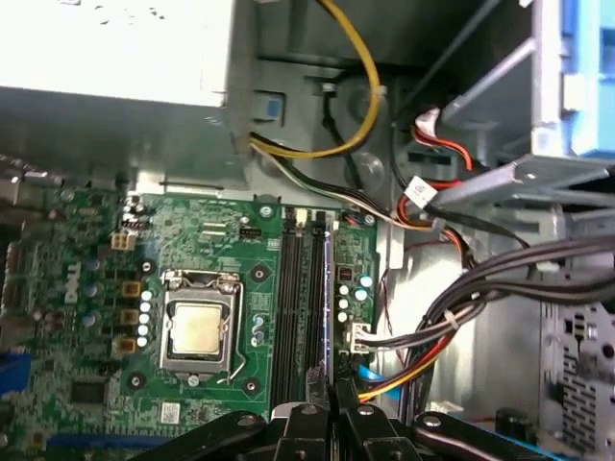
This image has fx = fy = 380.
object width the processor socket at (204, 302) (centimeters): 4.9
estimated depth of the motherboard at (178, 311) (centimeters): 24.7
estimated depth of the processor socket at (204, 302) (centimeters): 25.1
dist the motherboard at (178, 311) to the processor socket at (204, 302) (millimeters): 17
